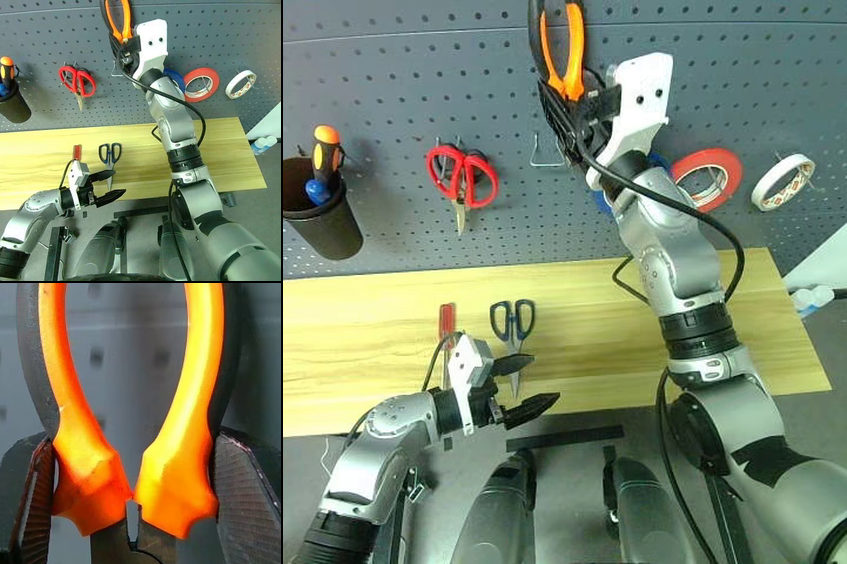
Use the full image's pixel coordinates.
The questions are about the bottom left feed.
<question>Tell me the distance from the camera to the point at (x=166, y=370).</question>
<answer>around 4.9 in</answer>
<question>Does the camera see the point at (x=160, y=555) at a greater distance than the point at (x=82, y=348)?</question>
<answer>nope</answer>
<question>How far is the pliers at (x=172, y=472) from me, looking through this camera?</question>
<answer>around 3.2 in</answer>
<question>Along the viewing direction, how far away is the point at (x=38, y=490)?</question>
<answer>around 2.8 in</answer>
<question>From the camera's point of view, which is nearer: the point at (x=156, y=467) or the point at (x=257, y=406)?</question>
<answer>the point at (x=156, y=467)</answer>
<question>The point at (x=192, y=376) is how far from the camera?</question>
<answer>around 3.4 in</answer>
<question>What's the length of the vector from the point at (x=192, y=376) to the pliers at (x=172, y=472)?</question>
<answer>around 0.9 in</answer>
